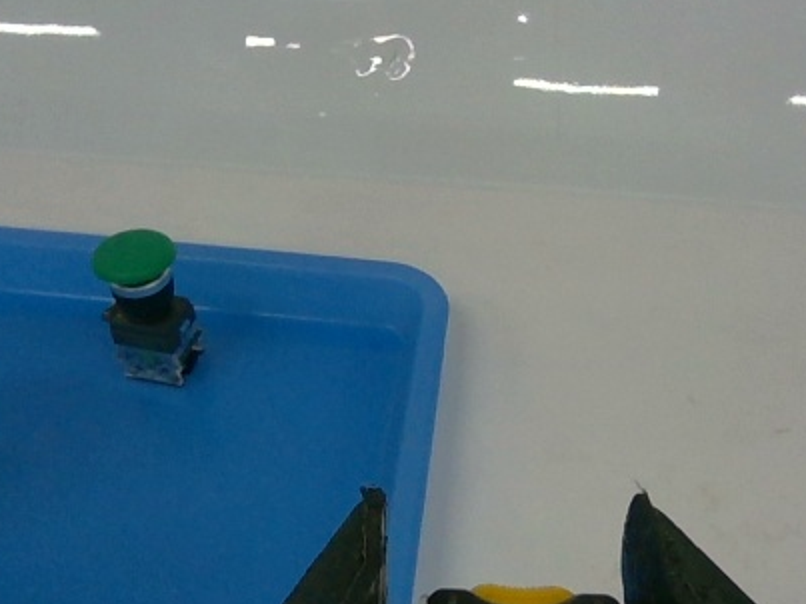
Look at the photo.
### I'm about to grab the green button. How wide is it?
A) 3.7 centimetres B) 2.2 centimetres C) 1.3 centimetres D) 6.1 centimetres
A

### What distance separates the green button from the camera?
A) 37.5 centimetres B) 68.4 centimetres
A

